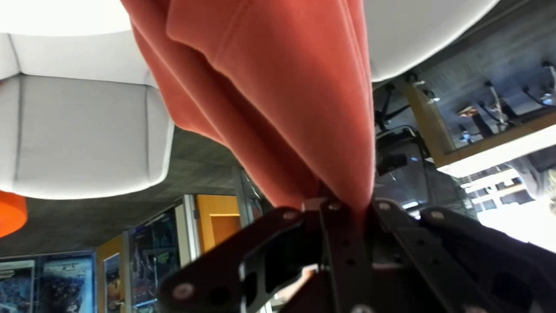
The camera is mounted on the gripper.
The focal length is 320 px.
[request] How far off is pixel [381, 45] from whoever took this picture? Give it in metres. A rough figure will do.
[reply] 0.82 meters.
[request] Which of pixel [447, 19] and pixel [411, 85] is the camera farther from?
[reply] Pixel [411, 85].
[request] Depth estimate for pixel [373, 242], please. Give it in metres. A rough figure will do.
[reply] 0.12 meters.
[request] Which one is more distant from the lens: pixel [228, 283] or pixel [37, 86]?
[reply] Pixel [37, 86].
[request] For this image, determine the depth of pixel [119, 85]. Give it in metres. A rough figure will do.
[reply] 1.27 meters.
